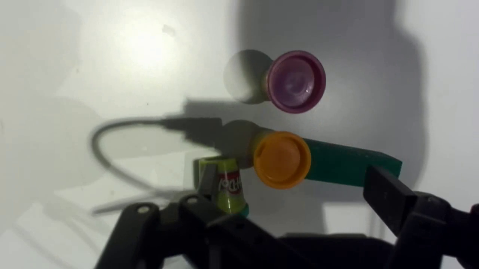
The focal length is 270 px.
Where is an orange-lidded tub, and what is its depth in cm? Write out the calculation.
Pixel: (282, 161)
Edges: (253, 160), (311, 160)
Size in pixels = 311 − 253 = 58 px
Real size ≈ 5.2 cm
Depth = focal length × real size ÷ size in pixels = 270 × 5.2 ÷ 58 = 24.2 cm
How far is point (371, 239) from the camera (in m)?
0.095
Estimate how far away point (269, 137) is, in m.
0.237
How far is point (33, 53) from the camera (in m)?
0.238
